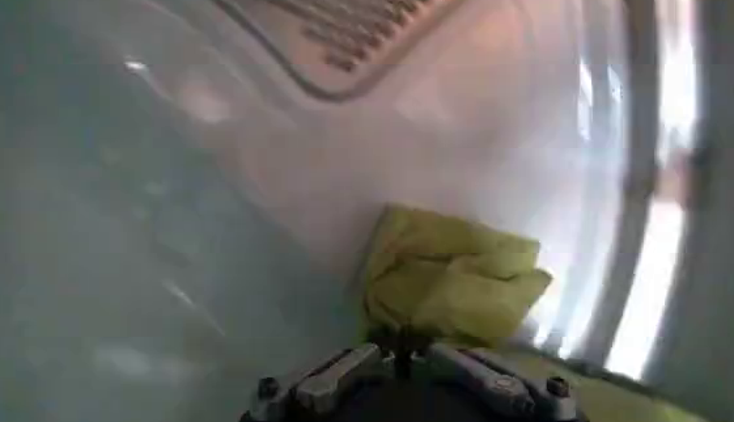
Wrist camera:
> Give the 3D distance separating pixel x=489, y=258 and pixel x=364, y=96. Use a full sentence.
The distance of pixel x=489, y=258 from pixel x=364, y=96 is about 92 millimeters.
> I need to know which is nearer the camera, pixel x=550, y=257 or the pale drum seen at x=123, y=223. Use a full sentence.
The nearer to the camera, of pixel x=550, y=257 and the pale drum seen at x=123, y=223, is the pale drum seen at x=123, y=223.
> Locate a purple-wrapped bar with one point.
I don't see any purple-wrapped bar in this image.
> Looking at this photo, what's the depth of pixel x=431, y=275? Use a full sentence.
The z-distance from the camera to pixel x=431, y=275 is 188 millimeters.
